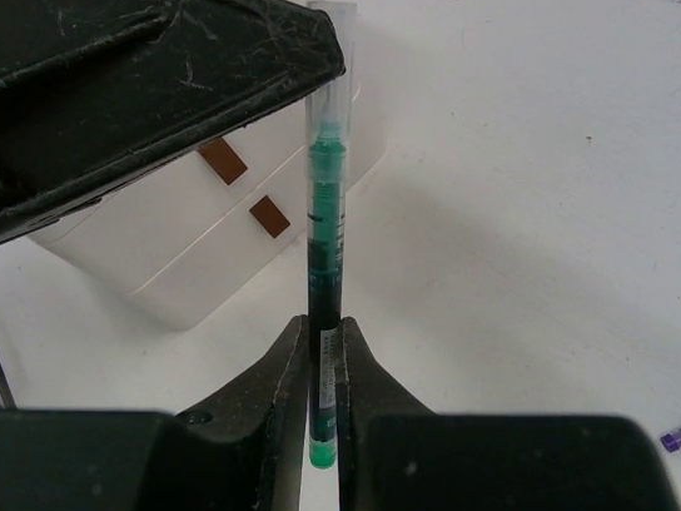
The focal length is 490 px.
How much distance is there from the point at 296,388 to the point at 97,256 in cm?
29.3

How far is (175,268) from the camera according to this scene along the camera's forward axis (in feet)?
1.30

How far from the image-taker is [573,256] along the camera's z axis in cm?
35.9

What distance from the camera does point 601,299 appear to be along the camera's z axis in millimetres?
335

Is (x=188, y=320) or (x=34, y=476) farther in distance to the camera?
(x=188, y=320)

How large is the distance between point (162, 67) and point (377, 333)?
0.31 metres

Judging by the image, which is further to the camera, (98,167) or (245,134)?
(245,134)

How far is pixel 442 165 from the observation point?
0.45 meters

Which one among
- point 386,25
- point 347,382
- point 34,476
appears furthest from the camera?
point 386,25

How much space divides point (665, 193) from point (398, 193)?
20.8cm

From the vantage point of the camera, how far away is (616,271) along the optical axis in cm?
34.2

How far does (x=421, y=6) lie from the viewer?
0.57 meters

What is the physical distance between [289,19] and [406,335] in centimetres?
29.8

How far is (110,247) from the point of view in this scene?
354 millimetres

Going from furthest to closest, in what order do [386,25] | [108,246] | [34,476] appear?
[386,25]
[108,246]
[34,476]

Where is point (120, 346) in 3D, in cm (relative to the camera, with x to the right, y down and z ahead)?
(-21.2, 8.8, 47.1)

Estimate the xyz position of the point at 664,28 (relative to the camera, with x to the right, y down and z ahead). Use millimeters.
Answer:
(289, -202, 437)

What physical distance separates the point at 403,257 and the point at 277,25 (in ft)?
1.04

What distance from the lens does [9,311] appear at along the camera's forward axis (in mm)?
559

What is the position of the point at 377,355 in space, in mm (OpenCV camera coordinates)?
(28, 76, 374)

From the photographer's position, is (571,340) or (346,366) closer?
(346,366)

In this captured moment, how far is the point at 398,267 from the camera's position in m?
0.41
